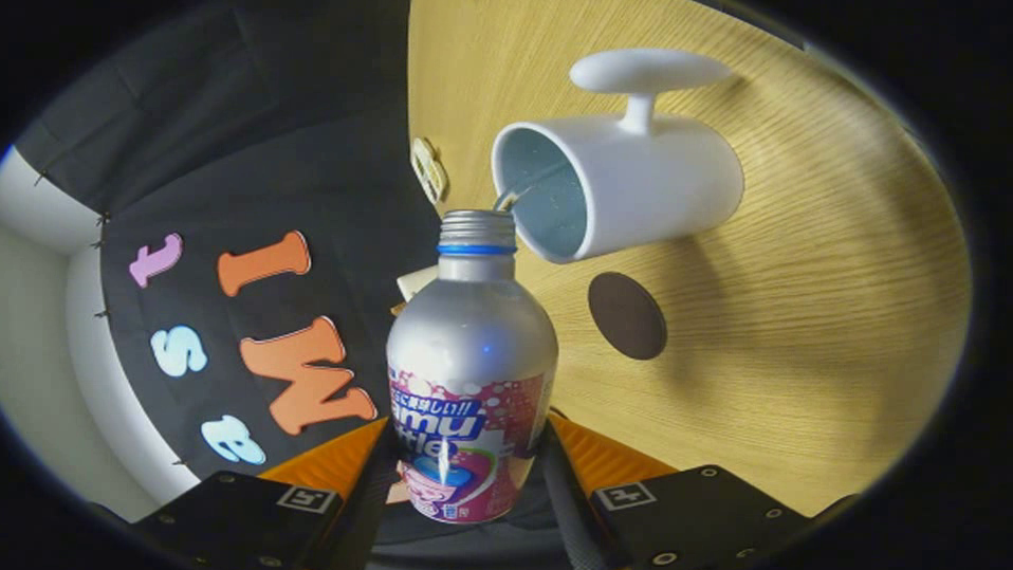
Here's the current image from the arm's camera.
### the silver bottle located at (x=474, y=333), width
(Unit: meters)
0.055 m.

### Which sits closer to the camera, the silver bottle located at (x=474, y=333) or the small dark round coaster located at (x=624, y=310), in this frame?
The silver bottle.

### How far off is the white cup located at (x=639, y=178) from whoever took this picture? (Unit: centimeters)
9.2 cm.

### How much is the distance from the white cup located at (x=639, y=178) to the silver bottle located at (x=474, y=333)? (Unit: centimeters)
7.7 cm.

